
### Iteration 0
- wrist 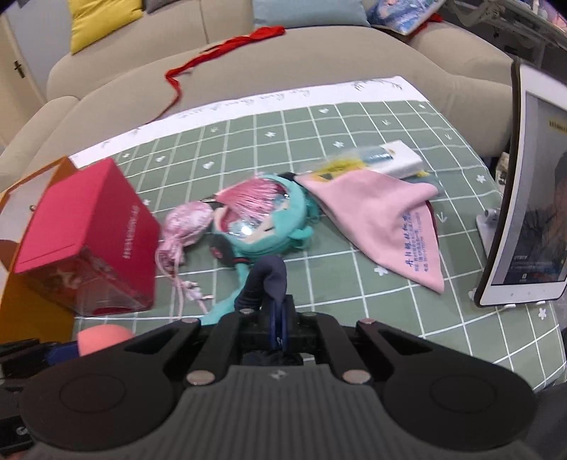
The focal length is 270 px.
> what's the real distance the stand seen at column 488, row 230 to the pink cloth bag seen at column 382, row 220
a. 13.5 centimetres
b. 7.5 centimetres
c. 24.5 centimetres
a
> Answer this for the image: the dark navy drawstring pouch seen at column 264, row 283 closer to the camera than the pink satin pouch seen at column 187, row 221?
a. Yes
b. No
a

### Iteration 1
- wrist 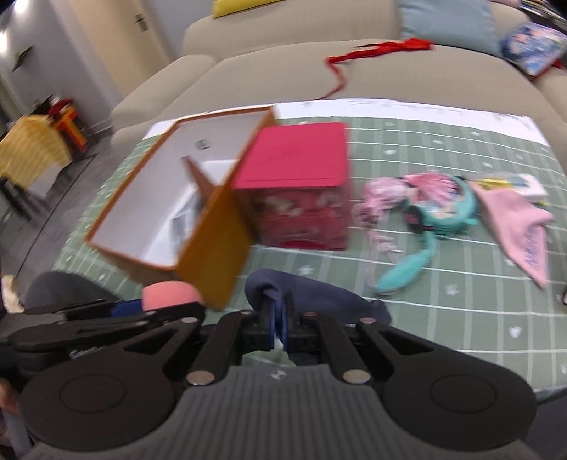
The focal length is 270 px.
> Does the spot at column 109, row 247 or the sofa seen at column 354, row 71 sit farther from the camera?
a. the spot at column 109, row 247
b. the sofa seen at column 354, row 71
b
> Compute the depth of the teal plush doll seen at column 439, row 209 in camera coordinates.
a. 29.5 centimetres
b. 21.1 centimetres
a
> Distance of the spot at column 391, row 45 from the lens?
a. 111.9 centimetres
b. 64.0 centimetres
b
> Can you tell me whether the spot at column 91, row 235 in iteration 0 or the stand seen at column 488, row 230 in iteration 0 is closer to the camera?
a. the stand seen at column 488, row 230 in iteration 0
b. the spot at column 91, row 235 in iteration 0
b
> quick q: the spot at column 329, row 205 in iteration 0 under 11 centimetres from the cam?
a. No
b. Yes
a
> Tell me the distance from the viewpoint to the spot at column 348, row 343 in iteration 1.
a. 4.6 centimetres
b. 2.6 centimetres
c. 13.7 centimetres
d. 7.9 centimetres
d
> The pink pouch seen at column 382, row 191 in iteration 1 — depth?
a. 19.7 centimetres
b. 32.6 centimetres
b
